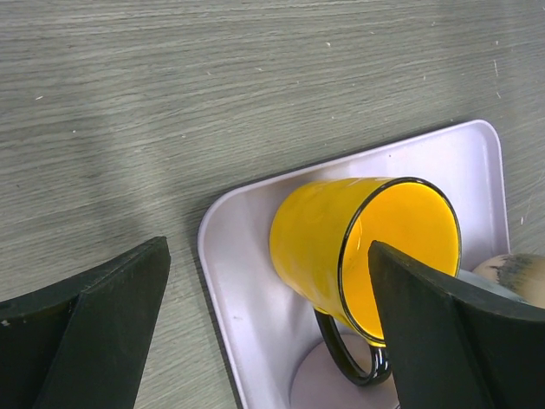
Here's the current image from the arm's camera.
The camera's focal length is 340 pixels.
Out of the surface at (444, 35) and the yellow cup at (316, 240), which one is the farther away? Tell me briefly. The surface at (444, 35) is deeper.
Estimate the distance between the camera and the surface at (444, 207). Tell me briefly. It's about 0.184m away.
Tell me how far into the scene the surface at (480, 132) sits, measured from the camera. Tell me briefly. I'd say 0.324m.
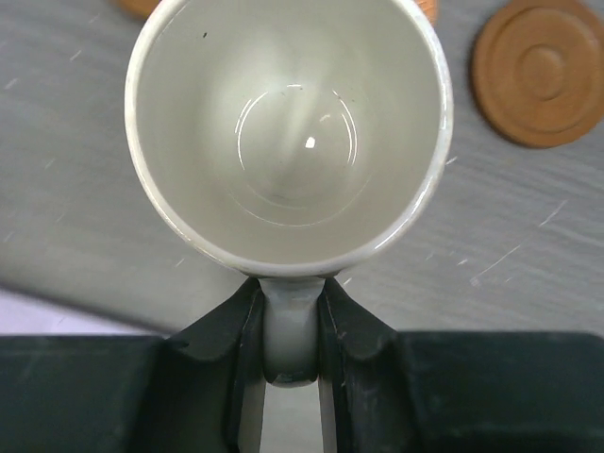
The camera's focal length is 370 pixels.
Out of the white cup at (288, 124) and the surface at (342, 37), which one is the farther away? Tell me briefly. The white cup at (288, 124) is deeper.
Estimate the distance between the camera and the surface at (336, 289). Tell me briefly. It's about 0.116m away.
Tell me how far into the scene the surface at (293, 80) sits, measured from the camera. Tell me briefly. I'd say 0.129m.
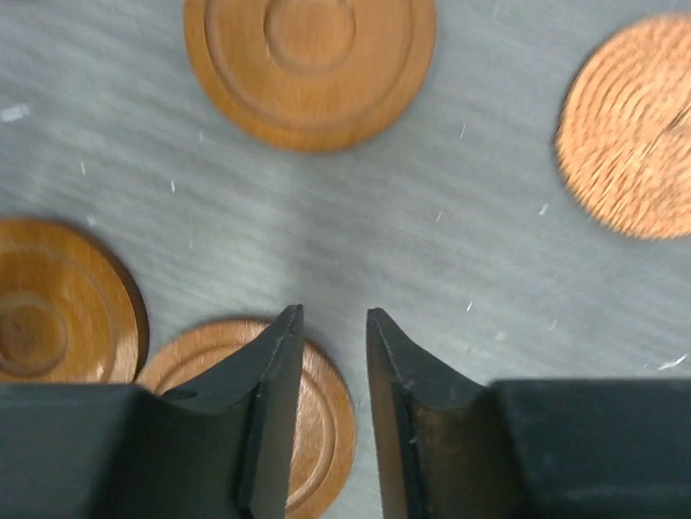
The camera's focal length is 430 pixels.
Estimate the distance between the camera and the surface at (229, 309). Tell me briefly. It's about 0.205m away.
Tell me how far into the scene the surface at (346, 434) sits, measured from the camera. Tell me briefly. I'd say 0.200m.
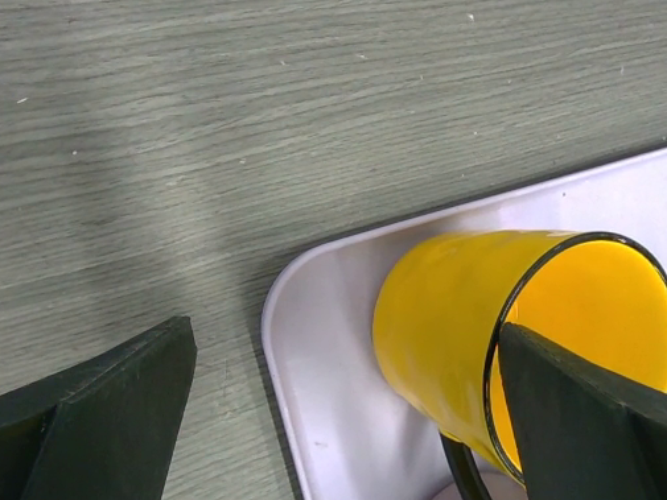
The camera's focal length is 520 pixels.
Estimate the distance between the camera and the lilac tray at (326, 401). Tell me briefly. It's about 0.220m away.
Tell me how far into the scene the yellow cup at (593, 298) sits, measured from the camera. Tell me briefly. I'd say 0.199m.
